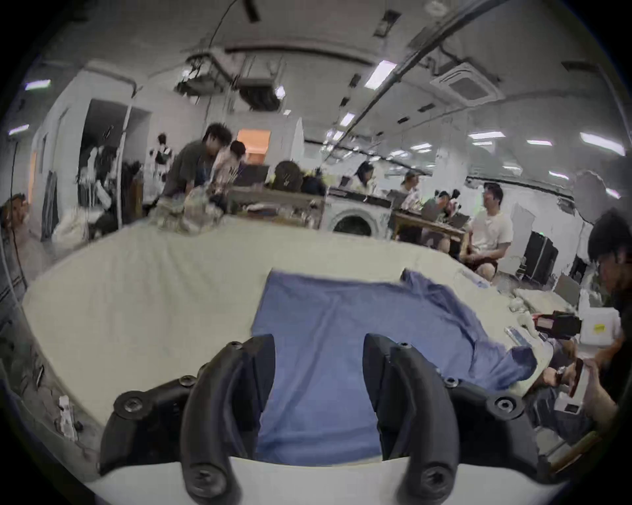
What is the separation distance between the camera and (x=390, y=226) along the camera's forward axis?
62.84 inches

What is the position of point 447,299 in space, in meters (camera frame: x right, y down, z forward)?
(0.413, 0.146, 0.487)

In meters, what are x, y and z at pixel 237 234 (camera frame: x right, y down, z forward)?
(-0.351, -0.083, 0.783)

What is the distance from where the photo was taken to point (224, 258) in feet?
1.795

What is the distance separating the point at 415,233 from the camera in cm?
229.6

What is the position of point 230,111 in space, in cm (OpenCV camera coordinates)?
(-276.4, -457.2, 450.6)

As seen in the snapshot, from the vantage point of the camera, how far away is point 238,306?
1.206 feet

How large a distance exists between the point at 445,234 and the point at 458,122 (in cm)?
640.4

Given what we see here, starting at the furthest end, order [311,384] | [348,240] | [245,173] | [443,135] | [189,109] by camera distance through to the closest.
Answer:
[443,135]
[189,109]
[245,173]
[348,240]
[311,384]

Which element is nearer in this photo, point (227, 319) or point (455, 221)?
point (227, 319)

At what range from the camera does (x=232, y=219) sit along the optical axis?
3.335ft

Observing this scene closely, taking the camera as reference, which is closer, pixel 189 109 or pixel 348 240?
pixel 348 240

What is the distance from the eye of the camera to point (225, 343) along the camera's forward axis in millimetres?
273

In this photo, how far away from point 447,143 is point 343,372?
761.1 cm

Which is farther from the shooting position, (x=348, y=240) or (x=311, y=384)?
(x=348, y=240)

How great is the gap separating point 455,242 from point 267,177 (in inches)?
73.48

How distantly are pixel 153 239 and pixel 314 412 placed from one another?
75.8 centimetres

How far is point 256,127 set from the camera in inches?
197.96

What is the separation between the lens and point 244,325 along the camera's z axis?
0.322m

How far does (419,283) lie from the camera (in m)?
0.565

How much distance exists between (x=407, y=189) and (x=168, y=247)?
8.837 ft

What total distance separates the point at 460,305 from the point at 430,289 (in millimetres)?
121

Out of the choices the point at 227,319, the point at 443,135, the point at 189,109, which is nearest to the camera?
the point at 227,319
